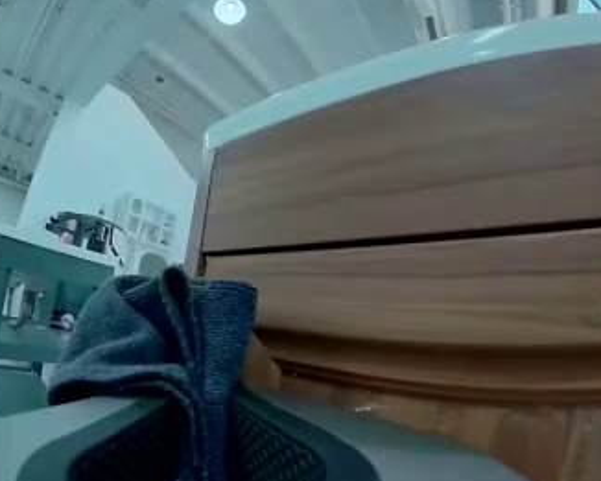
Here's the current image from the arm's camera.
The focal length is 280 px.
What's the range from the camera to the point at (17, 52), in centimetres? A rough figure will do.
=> It's about 155 cm away.
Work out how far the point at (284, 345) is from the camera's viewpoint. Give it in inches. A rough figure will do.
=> Around 5 in.
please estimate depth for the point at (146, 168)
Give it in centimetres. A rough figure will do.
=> Estimated at 395 cm.
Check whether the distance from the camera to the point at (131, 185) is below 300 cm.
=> no
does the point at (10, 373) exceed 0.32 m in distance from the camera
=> yes
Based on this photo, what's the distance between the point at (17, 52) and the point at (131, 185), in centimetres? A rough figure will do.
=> roughly 240 cm
